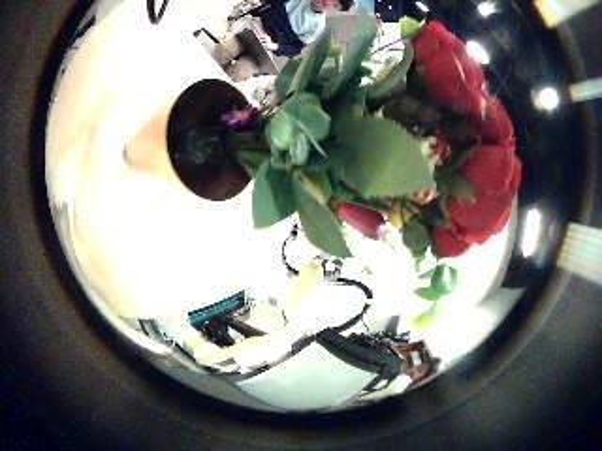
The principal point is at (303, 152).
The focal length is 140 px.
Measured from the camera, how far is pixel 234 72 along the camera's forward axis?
2.616 feet

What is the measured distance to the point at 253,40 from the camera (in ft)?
1.95

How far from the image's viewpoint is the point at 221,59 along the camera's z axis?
68.6 cm
